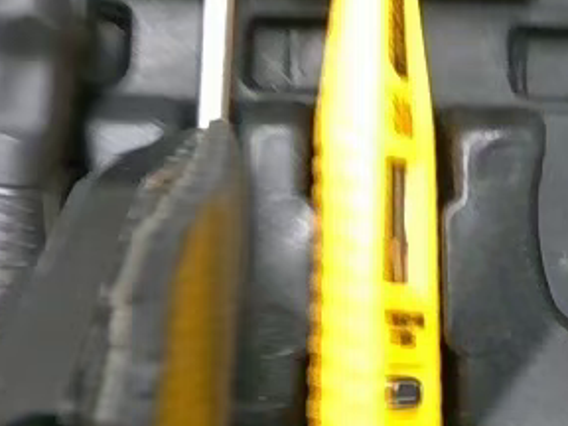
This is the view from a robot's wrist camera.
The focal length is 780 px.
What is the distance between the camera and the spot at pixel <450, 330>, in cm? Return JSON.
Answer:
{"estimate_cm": 10.7}
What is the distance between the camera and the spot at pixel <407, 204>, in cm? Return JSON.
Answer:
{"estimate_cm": 10.7}
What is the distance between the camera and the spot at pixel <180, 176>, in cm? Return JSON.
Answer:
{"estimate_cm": 8.3}
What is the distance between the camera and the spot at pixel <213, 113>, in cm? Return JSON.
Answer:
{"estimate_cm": 11.2}
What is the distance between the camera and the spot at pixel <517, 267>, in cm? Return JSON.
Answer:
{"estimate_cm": 10.9}
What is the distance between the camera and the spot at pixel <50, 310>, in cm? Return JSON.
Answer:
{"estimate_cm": 6.6}
